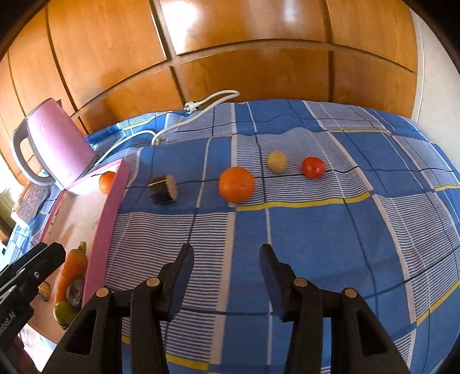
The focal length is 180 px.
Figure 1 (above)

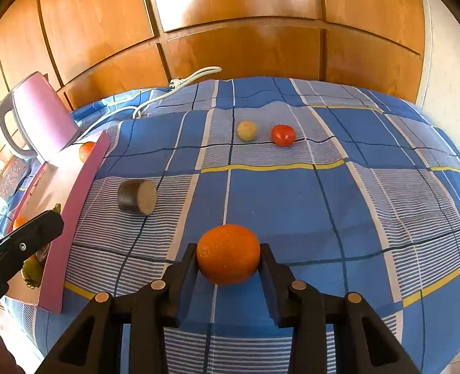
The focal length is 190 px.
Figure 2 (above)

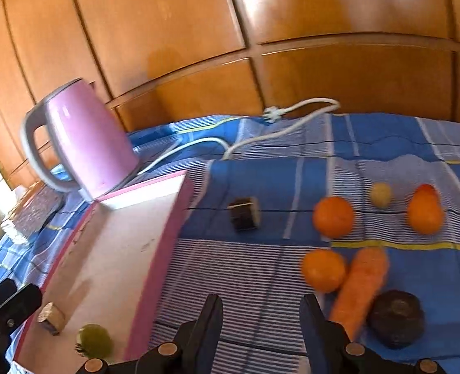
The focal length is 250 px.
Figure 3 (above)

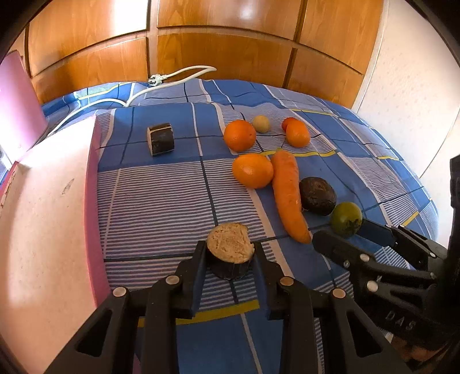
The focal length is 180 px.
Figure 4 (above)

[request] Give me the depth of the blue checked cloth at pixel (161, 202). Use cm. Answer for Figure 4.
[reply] 14.7
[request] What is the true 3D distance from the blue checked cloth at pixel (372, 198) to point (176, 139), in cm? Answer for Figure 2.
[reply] 25.3
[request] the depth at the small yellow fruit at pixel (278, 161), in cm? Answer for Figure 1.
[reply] 20.7
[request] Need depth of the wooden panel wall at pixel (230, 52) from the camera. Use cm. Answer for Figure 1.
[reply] 29.8
